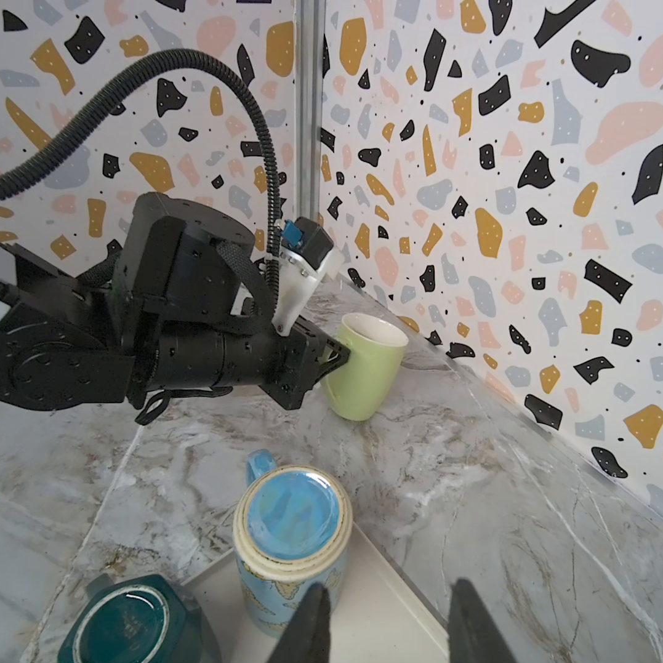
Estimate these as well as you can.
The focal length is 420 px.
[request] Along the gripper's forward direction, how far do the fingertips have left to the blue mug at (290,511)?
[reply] About 16 centimetres.
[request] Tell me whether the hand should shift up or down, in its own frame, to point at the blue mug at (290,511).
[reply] Down.
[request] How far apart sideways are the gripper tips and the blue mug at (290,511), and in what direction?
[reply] Left by 7 centimetres.
